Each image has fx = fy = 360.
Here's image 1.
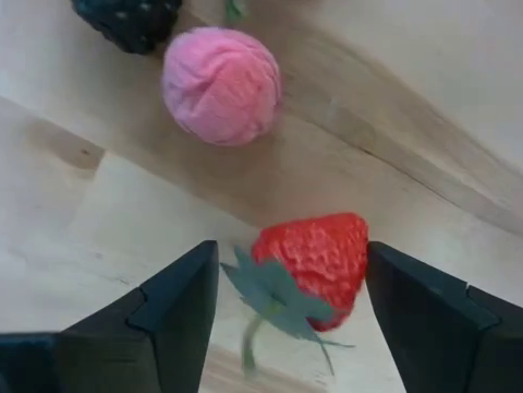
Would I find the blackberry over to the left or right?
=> left
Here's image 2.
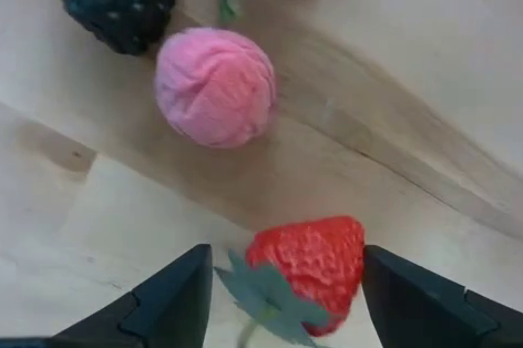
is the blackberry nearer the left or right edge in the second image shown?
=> left
